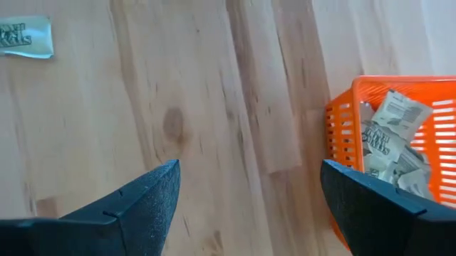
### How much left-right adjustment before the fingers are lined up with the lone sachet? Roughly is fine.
17 cm to the left

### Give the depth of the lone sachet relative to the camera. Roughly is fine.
approximately 18 cm

